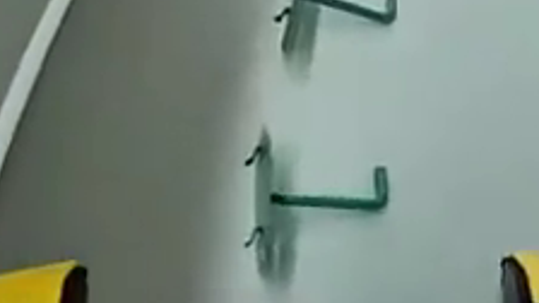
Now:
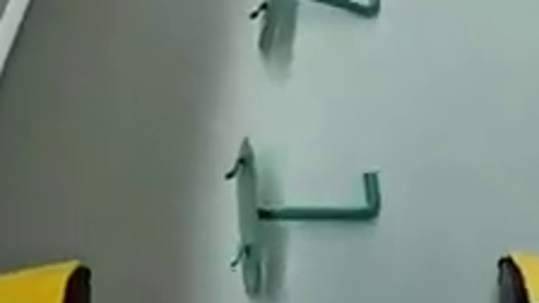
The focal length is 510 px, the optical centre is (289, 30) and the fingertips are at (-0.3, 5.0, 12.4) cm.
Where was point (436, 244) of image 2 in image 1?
[442, 237]
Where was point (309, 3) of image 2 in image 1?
[329, 10]
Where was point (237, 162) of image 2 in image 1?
[255, 150]
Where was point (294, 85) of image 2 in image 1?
[313, 86]
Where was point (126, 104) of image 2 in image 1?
[155, 101]
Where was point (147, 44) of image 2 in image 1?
[177, 46]
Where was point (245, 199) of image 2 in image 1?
[261, 184]
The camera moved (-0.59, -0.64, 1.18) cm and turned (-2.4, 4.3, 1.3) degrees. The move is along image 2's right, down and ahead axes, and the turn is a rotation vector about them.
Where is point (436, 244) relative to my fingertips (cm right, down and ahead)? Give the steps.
Same point in image 1: (442, 237)
Lens distortion: large, but it mostly cancels out here
With the camera's turn undone = (442, 237) rotated by (2.4, -4.3, -1.3) degrees = (403, 206)
Parallax in y = 206 - 244 = -38 px
Pixels from centre = 206 - 30 = 176 px
Depth = (focal length × move down - pixels from centre × move ahead) / parallax = (510 × (-0.64) - 176 × 1.18) / (-38) = (-326.4 - 207.68) / (-38) = -534.08 / (-38) = 14.1 cm
Right of the camera ≈ 4.5 cm
Down from the camera ≈ 6.5 cm
From the fingertips = (right, down, depth) - fingertips = (4.5, 6.5, 14.1) - (-0.3, 5.0, 12.4) = (4.8, 1.5, 1.7) cm
If I closed now, would that point be between the fingertips? no
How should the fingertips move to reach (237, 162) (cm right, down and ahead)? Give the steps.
Same point in image 1: (255, 150)
Lens distortion: small
With the camera's turn undone = (255, 150) rotated by (2.4, -4.3, -1.3) degrees = (219, 130)
Parallax in y = 130 - 162 = -32 px
Pixels from centre = 130 - 30 = 100 px
Depth = (focal length × move down - pixels from centre × move ahead) / parallax = (510 × (-0.64) - 100 × 1.18) / (-32) = (-326.4 - 118) / (-32) = -444.4 / (-32) = 13.9 cm
Right of the camera = (x - centre x) × depth / focal length = (237 - 289) × 13.9 / 510 = -1.4 cm
Down from the camera = (y - centre y) × depth / focal length = (162 - 30) × 13.9 / 510 = 3.6 cm
From the fingertips = (right, down, depth) - fingertips = (-1.4, 3.6, 13.9) - (-0.3, 5.0, 12.4) = (-1.1, -1.4, 1.5) cm
If I closed now, would that point be between the fingertips? maybe
